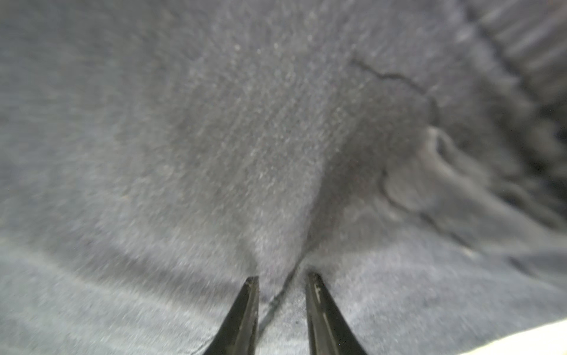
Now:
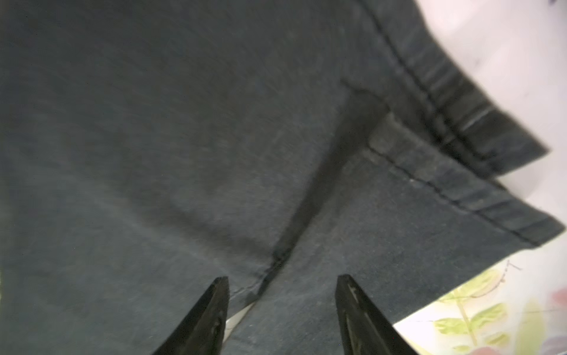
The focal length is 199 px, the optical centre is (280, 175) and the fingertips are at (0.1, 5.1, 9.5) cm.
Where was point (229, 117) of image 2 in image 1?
[170, 132]
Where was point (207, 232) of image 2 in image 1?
[170, 281]
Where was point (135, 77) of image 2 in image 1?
out of view
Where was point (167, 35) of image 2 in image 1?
out of view
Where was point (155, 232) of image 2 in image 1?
[100, 287]
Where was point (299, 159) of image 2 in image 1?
[286, 188]
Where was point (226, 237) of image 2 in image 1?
[198, 285]
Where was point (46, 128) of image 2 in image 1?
out of view
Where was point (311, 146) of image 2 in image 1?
[304, 169]
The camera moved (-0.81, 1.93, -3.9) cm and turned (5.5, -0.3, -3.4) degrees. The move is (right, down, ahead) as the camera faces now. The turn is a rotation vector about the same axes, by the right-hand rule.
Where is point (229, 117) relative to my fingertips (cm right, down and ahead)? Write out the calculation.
Same point in image 1: (170, 132)
Lens distortion: small
Corrected for the turn = (170, 132) rotated by (-5.5, 0.3, 3.4) degrees = (175, 145)
Disparity in x = 175 − 229 = -54 px
Pixels from centre = 175 − 280 = -105 px
Depth = (focal length × move right − pixels from centre × move ahead) ÷ disparity = (199 × (-0.81) − (-105) × (-3.9)) ÷ (-54) = (-161.19 − 409.5) ÷ (-54) = -570.69 ÷ (-54) = 10.6 cm
Right of the camera ≈ -2.7 cm
Down from the camera ≈ -2.9 cm
Offset = (right, down, depth) − fingertips = (-2.7, -2.9, 10.6) − (0.1, 5.1, 9.5) = (-2.8, -8.0, 1.1) cm
Between the fingers? no
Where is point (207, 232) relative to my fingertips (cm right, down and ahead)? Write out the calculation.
Same point in image 1: (170, 281)
Lens distortion: small
Corrected for the turn = (170, 281) rotated by (-5.5, 0.3, 3.4) degrees = (158, 299)
Disparity in y = 299 − 232 = 67 px
Pixels from centre = 299 − 175 = 124 px
Depth = (focal length × move down − pixels from centre × move ahead) ÷ disparity = (199 × 1.93 − 124 × (-3.9)) ÷ 67 = (384.07 − (-483.6)) ÷ 67 = 867.67 ÷ 67 = 13.0 cm
Right of the camera ≈ -4.8 cm
Down from the camera ≈ 3.4 cm
Offset = (right, down, depth) − fingertips = (-4.8, 3.4, 13.0) − (0.1, 5.1, 9.5) = (-4.9, -1.7, 3.5) cm
Between the fingers? no
